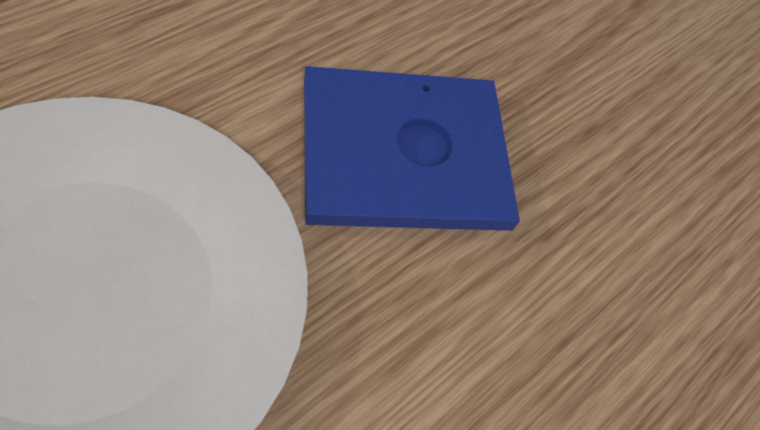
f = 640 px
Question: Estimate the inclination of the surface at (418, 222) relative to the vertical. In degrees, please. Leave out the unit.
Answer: 1

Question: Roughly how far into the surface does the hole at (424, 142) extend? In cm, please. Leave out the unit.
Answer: 0.6

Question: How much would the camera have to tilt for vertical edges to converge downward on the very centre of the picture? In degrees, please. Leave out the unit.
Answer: 30

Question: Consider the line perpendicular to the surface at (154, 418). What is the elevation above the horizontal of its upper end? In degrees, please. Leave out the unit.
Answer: 67

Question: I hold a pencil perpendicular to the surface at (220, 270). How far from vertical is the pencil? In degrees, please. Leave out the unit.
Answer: 23

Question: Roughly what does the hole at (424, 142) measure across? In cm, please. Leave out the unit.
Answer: 3.0

